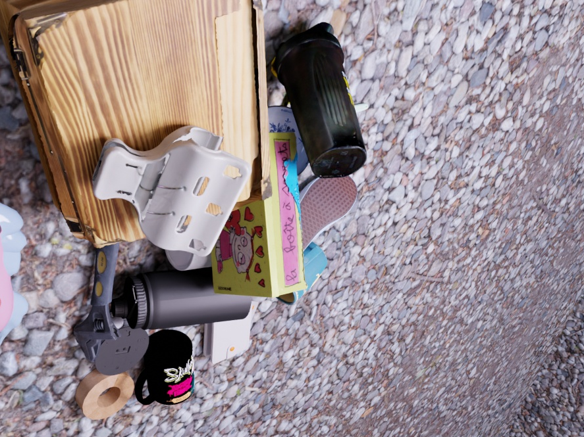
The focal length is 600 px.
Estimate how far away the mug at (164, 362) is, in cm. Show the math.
Opposite edges: (164, 329), (164, 404)
Actual size across the view ≈ 12.5 cm
Size in the image = 404 - 329 = 75 px
Depth = focal length * actual size / size in the image = 600 * 12.5 / 75 = 100.0 cm
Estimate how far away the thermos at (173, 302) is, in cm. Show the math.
Opposite edges: (111, 308), (251, 298)
Actual size across the view ≈ 21.1 cm
Size in the image = sqrt((251 - 111)^2 + (308 - 298)^2) = 140 px
Depth = focal length * actual size / size in the image = 600 * 21.1 / 140 = 90.4 cm
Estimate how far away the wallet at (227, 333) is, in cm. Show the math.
Opposite edges: (256, 302), (212, 363)
Actual size across the view ≈ 13.8 cm
Size in the image = sqrt((256 - 212)^2 + (363 - 302)^2) = 75 px
Depth = focal length * actual size / size in the image = 600 * 13.8 / 75 = 110.4 cm
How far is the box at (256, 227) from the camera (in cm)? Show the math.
Opposite edges: (270, 132), (282, 295)
Actual size across the view ≈ 22.5 cm
Size in the image = sqrt((282 - 270)^2 + (295 - 132)^2) = 163 px
Depth = focal length * actual size / size in the image = 600 * 22.5 / 163 = 82.8 cm
